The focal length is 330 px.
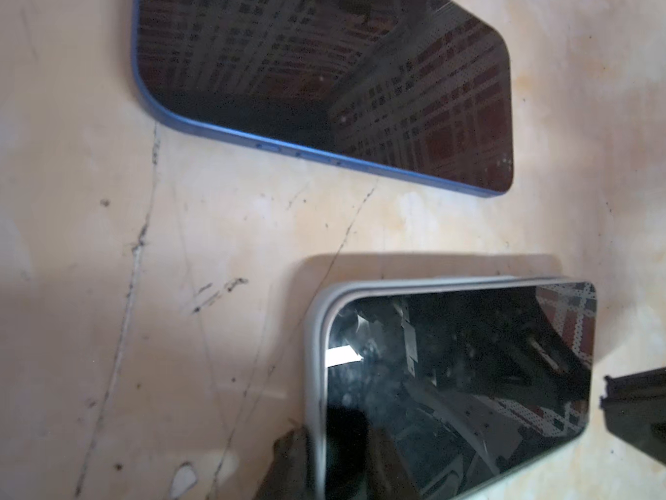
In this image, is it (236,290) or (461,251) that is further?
(461,251)

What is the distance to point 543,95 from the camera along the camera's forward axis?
0.586 feet

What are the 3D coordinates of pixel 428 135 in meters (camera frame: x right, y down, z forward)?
(0.035, -0.039, 0.124)

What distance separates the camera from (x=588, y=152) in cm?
19.9

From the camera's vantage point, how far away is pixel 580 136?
19.6cm

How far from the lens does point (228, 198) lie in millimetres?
95

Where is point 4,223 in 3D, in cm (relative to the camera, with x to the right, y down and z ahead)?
(-7.0, -0.5, 7.2)

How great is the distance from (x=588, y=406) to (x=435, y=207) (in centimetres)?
11.8

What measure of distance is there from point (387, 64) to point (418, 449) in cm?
12.0

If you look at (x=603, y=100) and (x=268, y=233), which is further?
(x=603, y=100)

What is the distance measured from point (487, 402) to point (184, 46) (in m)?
0.142

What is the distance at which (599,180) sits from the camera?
0.665 ft

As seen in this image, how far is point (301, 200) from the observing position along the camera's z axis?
0.346ft

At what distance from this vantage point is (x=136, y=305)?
8.2cm

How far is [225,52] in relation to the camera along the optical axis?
3.49 inches

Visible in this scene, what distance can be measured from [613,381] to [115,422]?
0.199 m

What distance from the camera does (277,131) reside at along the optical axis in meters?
0.094

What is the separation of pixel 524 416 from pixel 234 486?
11.2cm

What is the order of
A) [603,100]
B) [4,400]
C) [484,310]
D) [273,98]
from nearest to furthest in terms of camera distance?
[4,400] → [273,98] → [484,310] → [603,100]

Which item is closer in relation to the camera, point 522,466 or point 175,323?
point 175,323

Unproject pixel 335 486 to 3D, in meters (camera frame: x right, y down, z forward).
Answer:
(0.001, 0.061, 0.090)

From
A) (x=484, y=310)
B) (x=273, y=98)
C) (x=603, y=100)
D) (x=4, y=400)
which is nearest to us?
(x=4, y=400)

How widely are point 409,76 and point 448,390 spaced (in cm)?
10.4
